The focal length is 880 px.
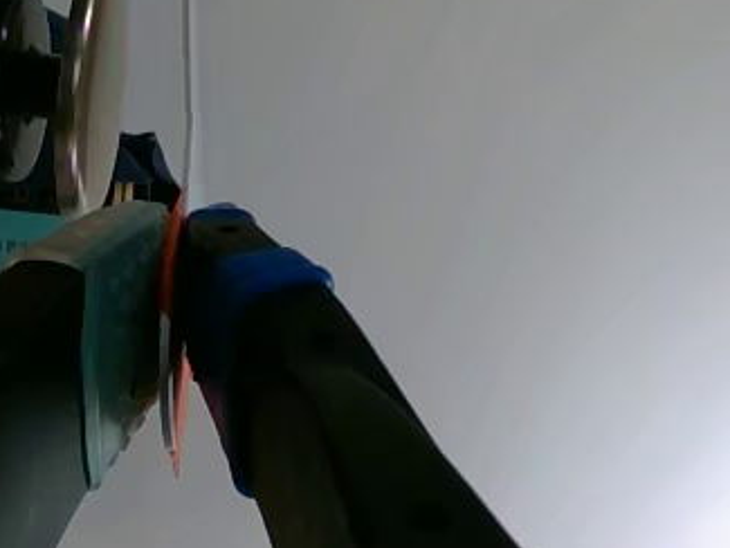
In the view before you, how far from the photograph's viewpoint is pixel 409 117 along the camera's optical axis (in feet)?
3.493

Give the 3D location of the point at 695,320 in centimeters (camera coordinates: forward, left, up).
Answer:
(127.9, -45.1, -6.1)

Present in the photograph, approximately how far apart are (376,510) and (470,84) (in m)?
1.017

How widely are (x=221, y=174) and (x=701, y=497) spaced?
95.3 centimetres

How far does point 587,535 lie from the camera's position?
1544mm

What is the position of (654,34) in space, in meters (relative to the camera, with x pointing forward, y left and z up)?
(1.037, -0.331, 0.276)

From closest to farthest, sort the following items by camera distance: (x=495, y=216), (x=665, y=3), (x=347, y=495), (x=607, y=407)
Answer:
(x=347, y=495) → (x=665, y=3) → (x=495, y=216) → (x=607, y=407)

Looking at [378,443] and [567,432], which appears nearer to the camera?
[378,443]

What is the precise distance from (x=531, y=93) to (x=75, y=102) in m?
0.981

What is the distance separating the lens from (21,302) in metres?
0.089

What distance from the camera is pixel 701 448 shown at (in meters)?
1.427

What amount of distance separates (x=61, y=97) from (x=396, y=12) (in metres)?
0.903

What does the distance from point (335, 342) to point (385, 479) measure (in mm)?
24

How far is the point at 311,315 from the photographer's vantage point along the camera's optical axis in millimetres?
97

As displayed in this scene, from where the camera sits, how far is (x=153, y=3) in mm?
954

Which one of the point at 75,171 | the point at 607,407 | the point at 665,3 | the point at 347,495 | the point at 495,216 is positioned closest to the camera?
the point at 347,495

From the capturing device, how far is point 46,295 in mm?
90

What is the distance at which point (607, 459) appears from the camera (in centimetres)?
143.1

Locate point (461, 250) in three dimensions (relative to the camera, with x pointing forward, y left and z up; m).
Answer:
(1.181, -0.124, 0.032)

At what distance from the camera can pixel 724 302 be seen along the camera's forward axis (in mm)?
1264

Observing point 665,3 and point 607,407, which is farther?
point 607,407

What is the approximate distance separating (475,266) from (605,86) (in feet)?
0.934

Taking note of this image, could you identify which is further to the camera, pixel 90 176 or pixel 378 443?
pixel 90 176
